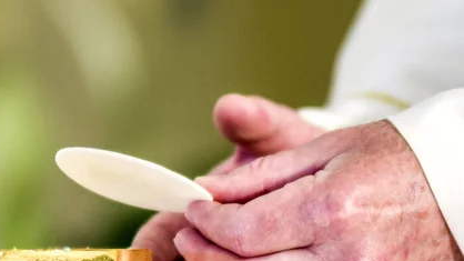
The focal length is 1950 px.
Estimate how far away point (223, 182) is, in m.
0.947
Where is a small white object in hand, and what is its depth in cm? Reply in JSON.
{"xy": [130, 180], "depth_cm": 91.5}
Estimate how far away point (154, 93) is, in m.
3.031
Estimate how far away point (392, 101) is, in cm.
129.8
